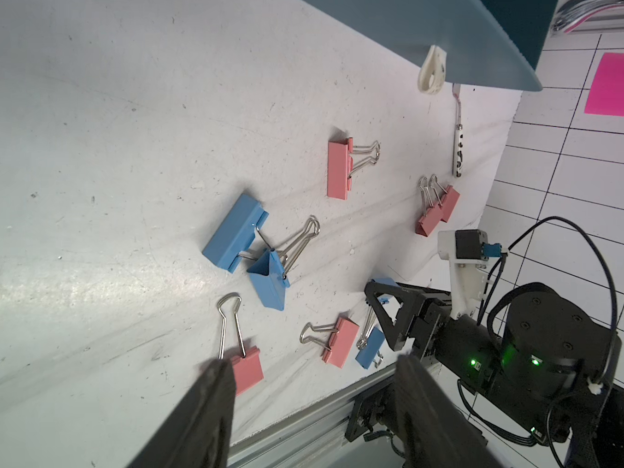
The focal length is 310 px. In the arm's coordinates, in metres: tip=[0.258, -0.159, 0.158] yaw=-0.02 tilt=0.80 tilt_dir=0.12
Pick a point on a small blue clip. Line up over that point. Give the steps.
Small blue clip: at (231, 241)
Where the gripper would land: (138, 221)
Error right in the image ≈ 0.053 m
Error up in the image ≈ -0.027 m
Image right, in the arm's axes = (cos(yaw), sin(yaw)) = (cos(-0.02), sin(-0.02)) = (1.000, -0.020)
Image up, in the arm's axes = (-sin(yaw), cos(yaw)) = (0.020, 1.000)
Move = error right × image right + error up × image up = 0.053 × (1.000, -0.020) + (-0.027) × (0.020, 1.000) = (0.052, -0.028) m
Target = tip + move = (0.258, -0.159) + (0.052, -0.028) = (0.310, -0.187) m
Length of the move = √(0.052² + (-0.028)²) = 0.059 m
Already lined up (within 0.02 m)? 0.059 ≥ 0.02, so no
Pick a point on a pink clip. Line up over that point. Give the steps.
Pink clip: at (436, 210)
Where the gripper would land: (138, 221)
Error right in the image ≈ 0.392 m
Error up in the image ≈ -0.110 m (measured in the arm's xy plane; from this camera angle, the point appears above the landing spot)
Image right, in the arm's axes = (cos(yaw), sin(yaw)) = (cos(-0.02), sin(-0.02)) = (1.000, -0.020)
Image up, in the arm's axes = (-sin(yaw), cos(yaw)) = (0.020, 1.000)
Move = error right × image right + error up × image up = 0.392 × (1.000, -0.020) + (-0.110) × (0.020, 1.000) = (0.390, -0.118) m
Target = tip + move = (0.258, -0.159) + (0.390, -0.118) = (0.648, -0.277) m
Length of the move = √(0.390² + (-0.118)²) = 0.407 m
Already lined up (within 0.02 m)? 0.407 ≥ 0.02, so no
